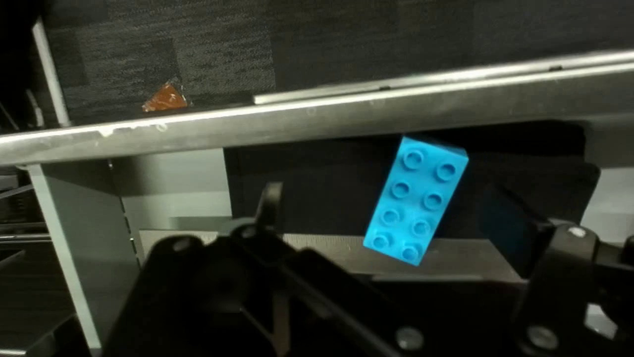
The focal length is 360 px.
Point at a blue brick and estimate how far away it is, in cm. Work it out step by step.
Position in the image: (428, 166)
Endpoints: (393, 257), (437, 145)
Apparent span = sqrt((437 - 393)^2 + (257 - 145)^2) = 120 px
Real span: about 6.5 cm
Depth = focal length * real span / apparent span = 360 * 6.5 / 120 = 19.5 cm
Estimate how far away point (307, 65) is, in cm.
109.1
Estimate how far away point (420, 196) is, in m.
0.187
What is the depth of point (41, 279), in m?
0.390
